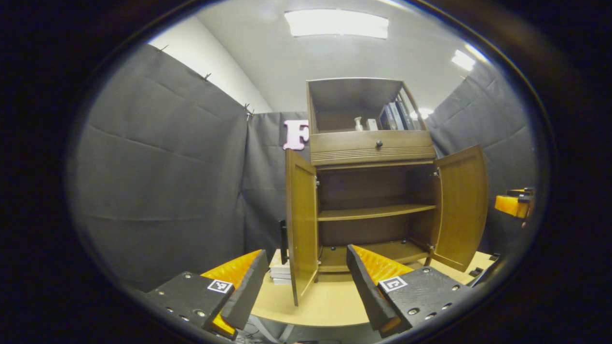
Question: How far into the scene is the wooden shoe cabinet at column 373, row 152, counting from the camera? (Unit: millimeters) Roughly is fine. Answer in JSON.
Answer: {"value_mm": 619}

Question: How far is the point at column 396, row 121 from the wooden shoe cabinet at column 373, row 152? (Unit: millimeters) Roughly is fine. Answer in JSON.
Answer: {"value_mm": 375}

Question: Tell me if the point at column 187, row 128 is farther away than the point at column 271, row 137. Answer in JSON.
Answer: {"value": false}

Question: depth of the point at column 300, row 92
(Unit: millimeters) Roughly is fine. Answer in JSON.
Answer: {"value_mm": 2575}

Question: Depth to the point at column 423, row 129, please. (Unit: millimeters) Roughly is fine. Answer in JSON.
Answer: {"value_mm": 608}

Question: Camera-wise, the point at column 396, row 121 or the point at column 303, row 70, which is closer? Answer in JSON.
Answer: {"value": "point at column 396, row 121"}

